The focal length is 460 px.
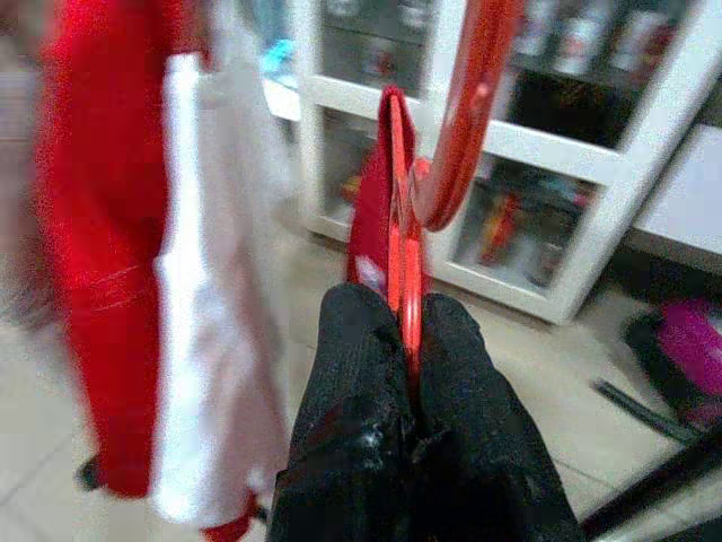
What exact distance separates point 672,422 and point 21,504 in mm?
1225

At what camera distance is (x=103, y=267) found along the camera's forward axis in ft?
0.830

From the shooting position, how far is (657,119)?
701mm

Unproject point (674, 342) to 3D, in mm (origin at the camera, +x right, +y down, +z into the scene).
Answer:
(640, 151, 917)

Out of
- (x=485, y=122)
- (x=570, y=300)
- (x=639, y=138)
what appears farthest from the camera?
(x=570, y=300)

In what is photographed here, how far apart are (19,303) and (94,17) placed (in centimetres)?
20.3

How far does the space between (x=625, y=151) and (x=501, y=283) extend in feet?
1.309

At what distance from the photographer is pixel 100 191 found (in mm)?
249

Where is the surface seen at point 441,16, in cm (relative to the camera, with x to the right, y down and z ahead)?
(14.1, -41.5, 75.4)

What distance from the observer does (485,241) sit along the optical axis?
1.068 m

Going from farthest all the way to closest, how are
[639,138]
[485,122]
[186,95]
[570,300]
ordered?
[570,300], [639,138], [186,95], [485,122]

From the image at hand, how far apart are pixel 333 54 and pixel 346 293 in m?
0.949

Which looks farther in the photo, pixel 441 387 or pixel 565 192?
pixel 565 192

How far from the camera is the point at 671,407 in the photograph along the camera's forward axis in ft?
3.103

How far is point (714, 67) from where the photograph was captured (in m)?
0.625

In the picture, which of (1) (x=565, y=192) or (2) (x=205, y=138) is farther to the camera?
(1) (x=565, y=192)

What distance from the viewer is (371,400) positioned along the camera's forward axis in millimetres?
60

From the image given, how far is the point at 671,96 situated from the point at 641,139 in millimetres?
76

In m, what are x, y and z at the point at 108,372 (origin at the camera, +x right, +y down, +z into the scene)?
(-0.147, 0.062, 0.272)

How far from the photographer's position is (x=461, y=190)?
0.207 ft

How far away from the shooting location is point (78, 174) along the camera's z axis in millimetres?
241

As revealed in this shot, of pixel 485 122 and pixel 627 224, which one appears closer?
pixel 485 122
